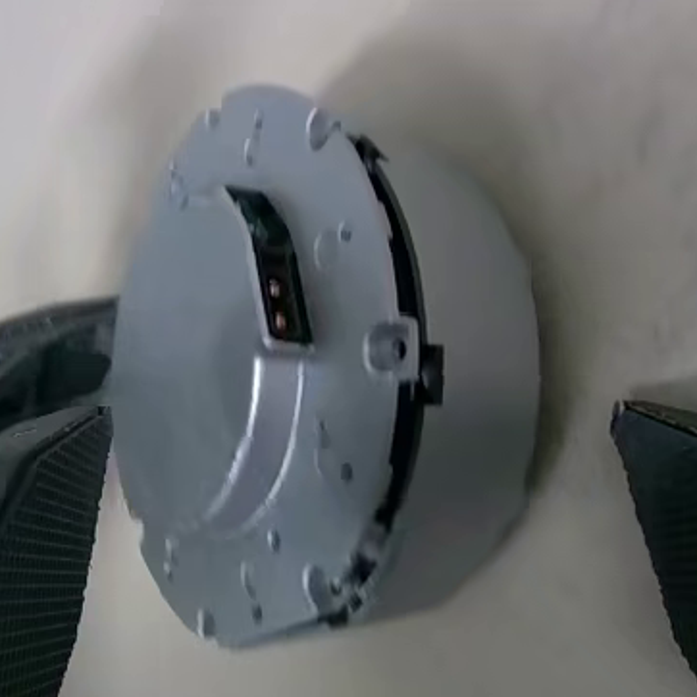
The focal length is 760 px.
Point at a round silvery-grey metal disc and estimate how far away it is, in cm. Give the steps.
Location: (251, 436)
Opposite edges: (223, 643), (291, 91)
Span in pixels = √((291 − 223)² + (643 − 91)²) = 556 px
Physical span ≈ 8.1 cm
Depth = focal length × physical span ÷ span in pixels = 760 × 8.1 ÷ 556 = 11.1 cm
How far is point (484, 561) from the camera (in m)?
0.12
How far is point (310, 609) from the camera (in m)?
0.09
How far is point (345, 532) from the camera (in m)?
0.09
